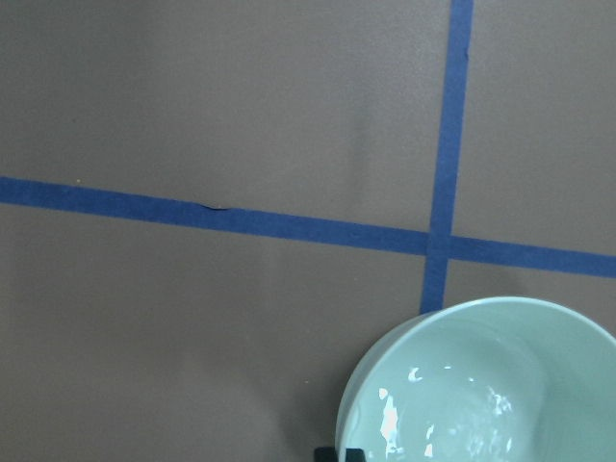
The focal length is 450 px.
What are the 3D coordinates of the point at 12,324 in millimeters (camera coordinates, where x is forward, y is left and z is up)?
(172, 115, -36)

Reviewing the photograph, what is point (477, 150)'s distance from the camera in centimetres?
19.1

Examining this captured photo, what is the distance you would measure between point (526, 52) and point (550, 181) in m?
0.06

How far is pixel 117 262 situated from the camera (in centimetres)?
17.6

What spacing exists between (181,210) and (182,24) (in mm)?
74

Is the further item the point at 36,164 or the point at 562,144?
the point at 562,144

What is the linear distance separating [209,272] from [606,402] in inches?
6.46

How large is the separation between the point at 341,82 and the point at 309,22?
0.03 m

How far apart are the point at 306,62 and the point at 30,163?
0.12 m

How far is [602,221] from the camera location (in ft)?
0.65

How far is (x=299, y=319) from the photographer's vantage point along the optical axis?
0.600 ft

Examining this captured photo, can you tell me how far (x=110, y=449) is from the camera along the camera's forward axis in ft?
0.58

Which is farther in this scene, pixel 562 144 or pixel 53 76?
pixel 562 144

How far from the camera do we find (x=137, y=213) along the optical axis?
0.581 feet

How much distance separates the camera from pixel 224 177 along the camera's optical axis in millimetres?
180

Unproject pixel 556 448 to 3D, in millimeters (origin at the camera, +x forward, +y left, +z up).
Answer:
(189, -106, -91)

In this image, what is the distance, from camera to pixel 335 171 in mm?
185

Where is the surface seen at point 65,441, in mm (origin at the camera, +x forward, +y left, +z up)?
(175, 95, -82)

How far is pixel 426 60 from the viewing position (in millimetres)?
189

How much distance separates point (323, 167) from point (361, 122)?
2.5 centimetres
